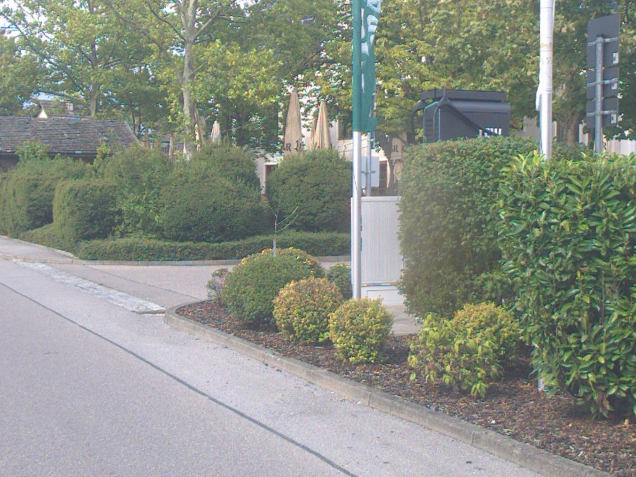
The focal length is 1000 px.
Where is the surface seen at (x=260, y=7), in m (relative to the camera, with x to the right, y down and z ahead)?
(-1.76, -6.75, 30.45)

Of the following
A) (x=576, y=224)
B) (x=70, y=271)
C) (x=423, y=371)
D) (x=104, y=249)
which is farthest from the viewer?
(x=104, y=249)

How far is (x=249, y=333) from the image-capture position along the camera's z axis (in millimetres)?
10264

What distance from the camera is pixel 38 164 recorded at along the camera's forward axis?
28531 millimetres

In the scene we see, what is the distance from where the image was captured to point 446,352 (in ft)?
24.4

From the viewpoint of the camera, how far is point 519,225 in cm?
599

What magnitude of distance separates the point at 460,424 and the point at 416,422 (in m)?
0.41

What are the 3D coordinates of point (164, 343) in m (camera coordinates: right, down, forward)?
(-1.60, 1.04, 10.42)

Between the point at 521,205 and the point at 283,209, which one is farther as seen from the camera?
the point at 283,209

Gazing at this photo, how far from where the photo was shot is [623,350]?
576 centimetres

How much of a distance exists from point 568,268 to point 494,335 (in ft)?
6.17

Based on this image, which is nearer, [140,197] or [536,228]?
[536,228]

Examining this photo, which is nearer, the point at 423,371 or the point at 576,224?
the point at 576,224

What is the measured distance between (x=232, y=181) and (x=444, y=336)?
14713mm

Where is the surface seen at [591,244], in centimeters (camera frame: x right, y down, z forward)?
(156, 3, 575)

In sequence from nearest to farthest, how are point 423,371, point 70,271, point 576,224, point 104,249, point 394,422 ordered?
point 576,224, point 394,422, point 423,371, point 70,271, point 104,249

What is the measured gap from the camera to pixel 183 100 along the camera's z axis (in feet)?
104

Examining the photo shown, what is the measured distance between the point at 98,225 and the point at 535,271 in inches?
657

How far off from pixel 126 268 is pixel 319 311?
1158cm

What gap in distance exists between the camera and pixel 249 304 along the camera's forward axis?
10.2 m

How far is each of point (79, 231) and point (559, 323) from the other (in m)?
16.8

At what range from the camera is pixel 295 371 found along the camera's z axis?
28.1 ft

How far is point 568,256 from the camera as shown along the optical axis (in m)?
5.80
